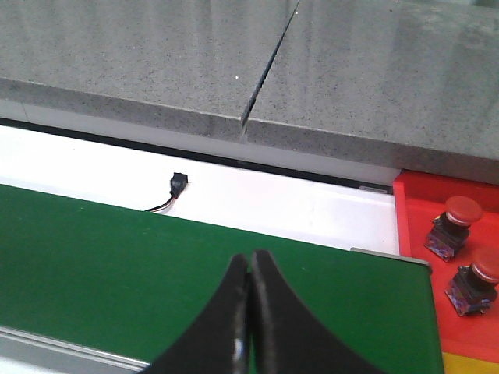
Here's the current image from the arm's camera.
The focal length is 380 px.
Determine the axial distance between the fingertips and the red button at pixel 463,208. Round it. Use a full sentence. In the pointing direction, the distance still to close between the jaws and the red button at pixel 463,208 is 0.29 m.
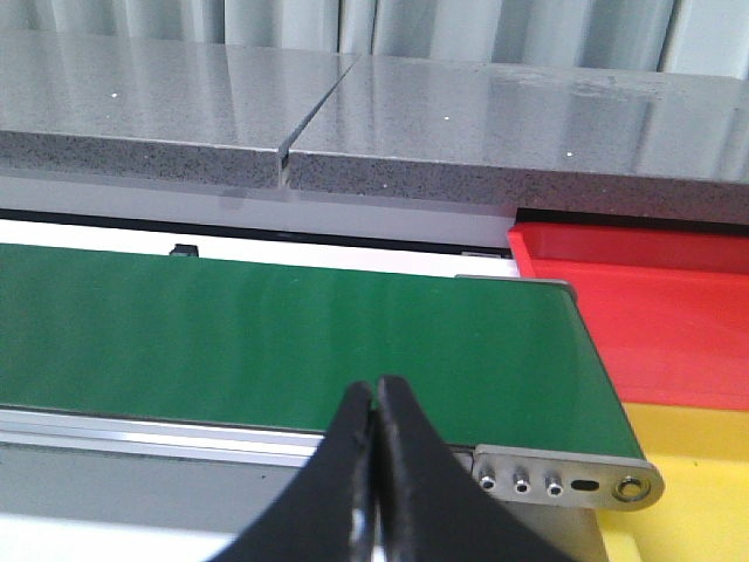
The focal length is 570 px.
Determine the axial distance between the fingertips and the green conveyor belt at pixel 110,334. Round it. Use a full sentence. In the pointing direction, the distance still to close between the jaws and the green conveyor belt at pixel 110,334 is 0.18 m.
